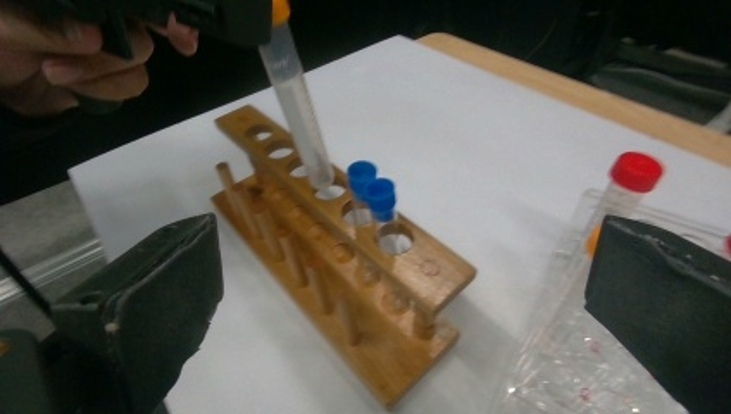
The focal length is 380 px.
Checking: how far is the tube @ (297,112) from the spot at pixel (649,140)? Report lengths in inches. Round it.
16 in
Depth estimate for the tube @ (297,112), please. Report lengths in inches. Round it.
8 in
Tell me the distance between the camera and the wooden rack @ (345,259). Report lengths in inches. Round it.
12 in
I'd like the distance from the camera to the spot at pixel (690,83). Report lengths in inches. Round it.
64 in
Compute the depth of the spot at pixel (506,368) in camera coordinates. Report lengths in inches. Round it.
10 in
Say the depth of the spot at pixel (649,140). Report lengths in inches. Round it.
16 in
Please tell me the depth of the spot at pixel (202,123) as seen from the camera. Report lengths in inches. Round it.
18 in
